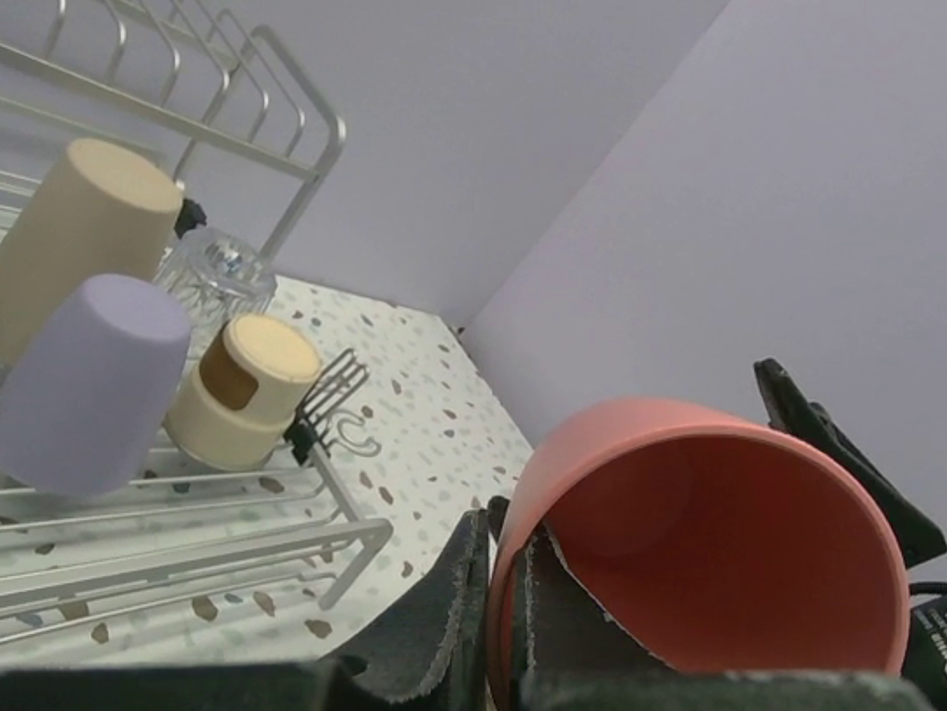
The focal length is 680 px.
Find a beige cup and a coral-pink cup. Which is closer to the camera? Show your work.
Beige cup: pixel (102, 212), depth ≈ 36.5 cm
Coral-pink cup: pixel (720, 536), depth ≈ 19.8 cm
Depths: 19.8 < 36.5
Closer: coral-pink cup
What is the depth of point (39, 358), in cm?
33.3
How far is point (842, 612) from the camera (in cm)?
14.9
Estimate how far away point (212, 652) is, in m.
0.404
